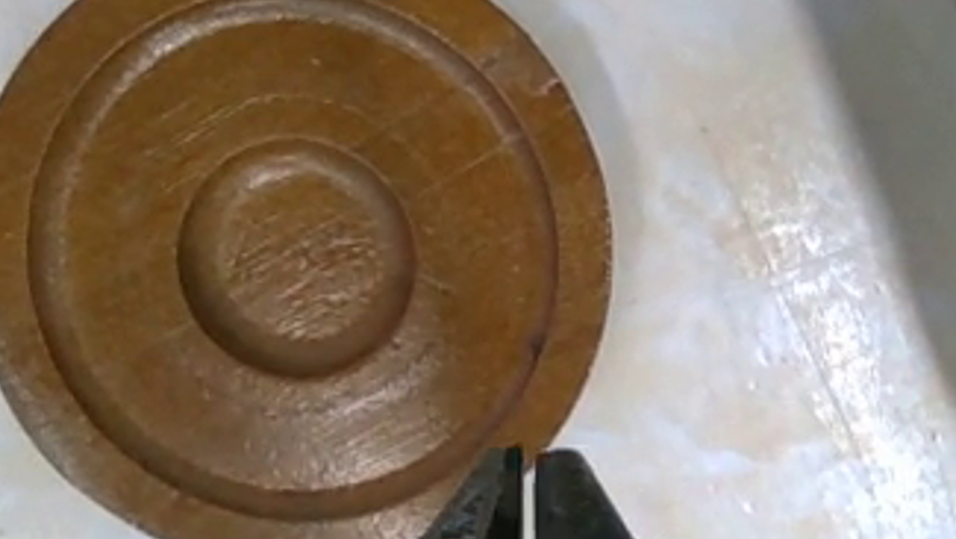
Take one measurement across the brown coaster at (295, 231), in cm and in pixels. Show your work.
Actual size ≈ 10.8 cm
Opposite edges: (29, 428), (539, 54)
Size in the image = √((539 - 29)² + (428 - 54)²) = 632 px
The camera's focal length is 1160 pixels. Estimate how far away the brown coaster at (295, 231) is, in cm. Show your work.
Distance = focal length · actual size / size in the image = 1160 · 10.8 / 632 = 19.8 cm
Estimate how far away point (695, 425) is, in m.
0.21
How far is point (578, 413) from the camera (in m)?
0.21
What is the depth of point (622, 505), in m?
0.21
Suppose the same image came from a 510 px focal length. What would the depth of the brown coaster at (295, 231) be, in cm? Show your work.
Distance = focal length · actual size / size in the image = 510 · 10.8 / 632 = 8.7 cm
